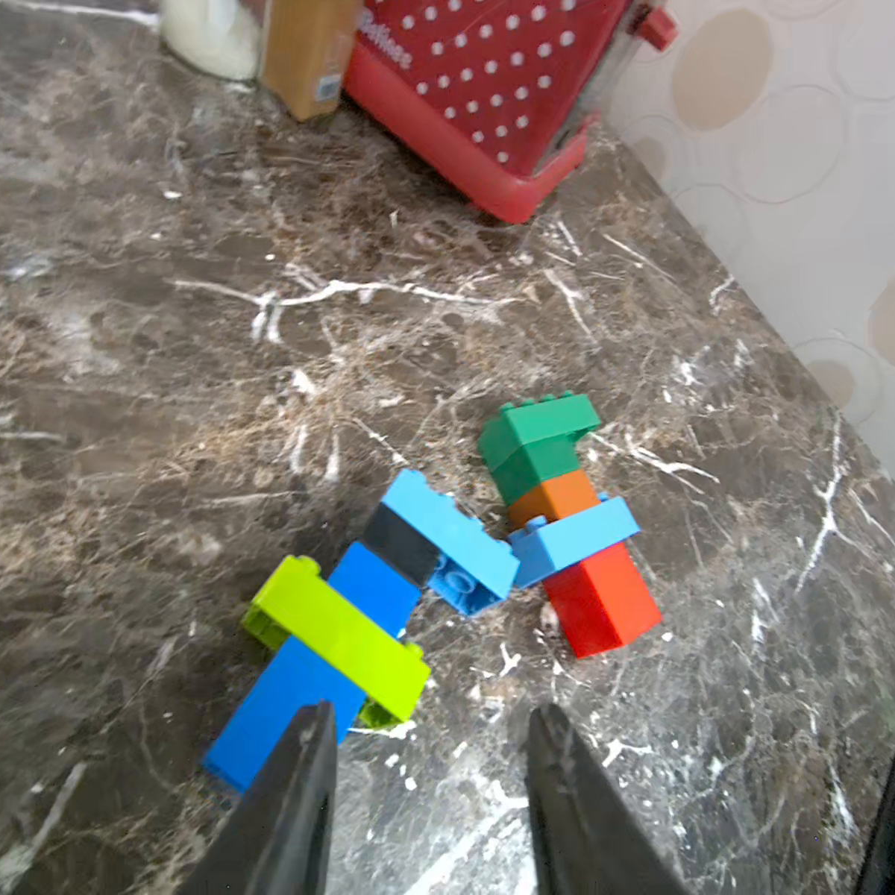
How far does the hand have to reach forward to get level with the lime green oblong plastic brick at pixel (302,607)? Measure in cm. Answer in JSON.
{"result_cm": 7}
